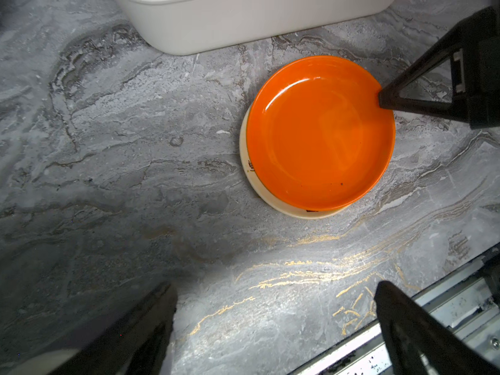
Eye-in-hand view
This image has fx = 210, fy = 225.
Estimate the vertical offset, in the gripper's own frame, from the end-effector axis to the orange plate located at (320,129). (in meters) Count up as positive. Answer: 0.023
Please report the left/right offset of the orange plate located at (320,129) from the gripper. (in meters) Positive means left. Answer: -0.053
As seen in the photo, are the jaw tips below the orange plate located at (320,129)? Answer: yes
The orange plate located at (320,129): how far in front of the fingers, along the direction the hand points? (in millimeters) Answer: 180
